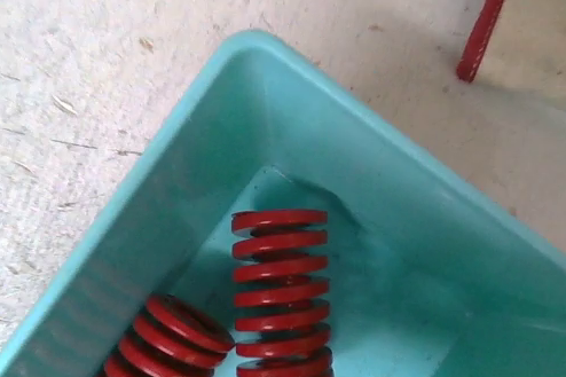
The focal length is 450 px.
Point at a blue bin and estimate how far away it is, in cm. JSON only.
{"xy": [527, 360], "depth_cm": 11.7}
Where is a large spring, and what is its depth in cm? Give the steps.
Location: (291, 348)
Edge pixels: (235, 302), (319, 299)
Size in the image = sqrt((319 - 235)^2 + (302 - 299)^2) = 84 px
True size ≈ 2.5 cm
Depth = focal length * true size / size in the image = 450 * 2.5 / 84 = 13.4 cm
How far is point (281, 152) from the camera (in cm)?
13.7
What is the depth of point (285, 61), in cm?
8.4
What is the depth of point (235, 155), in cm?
12.5
